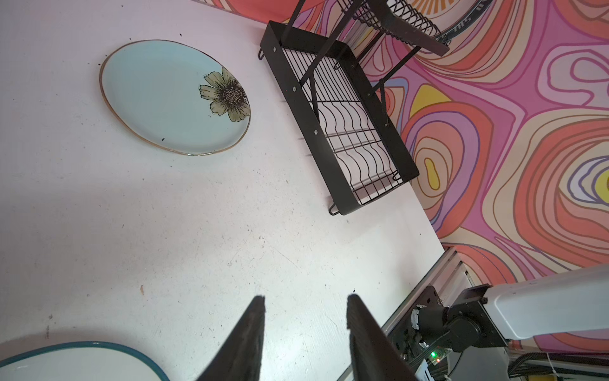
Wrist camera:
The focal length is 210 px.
Which way to the pale green flower plate @ column 170, row 91 from the tool tip, left or right?
Left
How much should the hand move up or down, in its own frame, to line up with the pale green flower plate @ column 170, row 91? A rough figure will do.
6 cm up
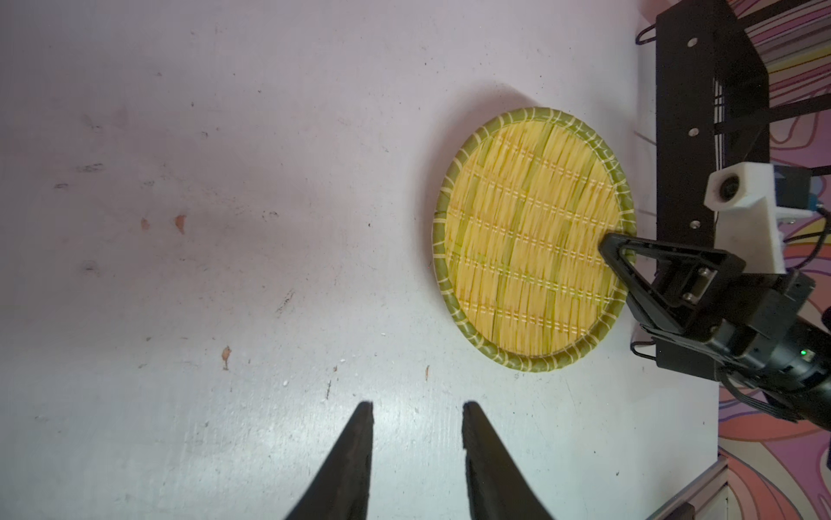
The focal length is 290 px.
Which way to the round yellow woven-look plate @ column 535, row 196 from the tool tip, left or right?
Right
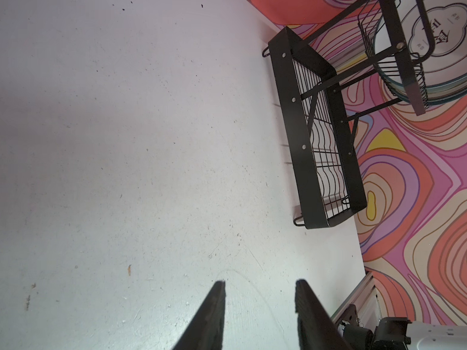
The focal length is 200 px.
Which way to the black dish rack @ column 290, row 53 from the tool tip, left or right?
Right
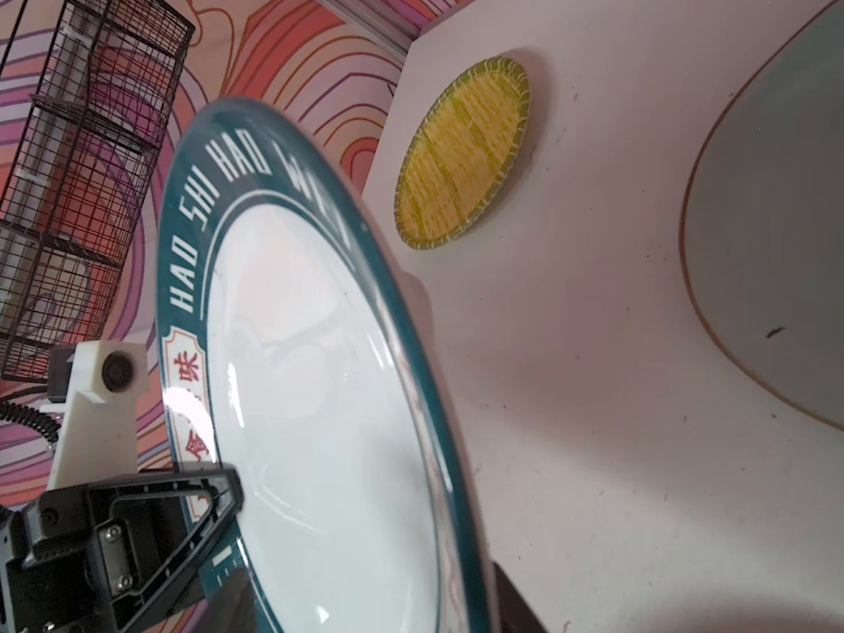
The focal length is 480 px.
Which way to the plate @ column 303, row 395 from the tool tip, left or right?
Left
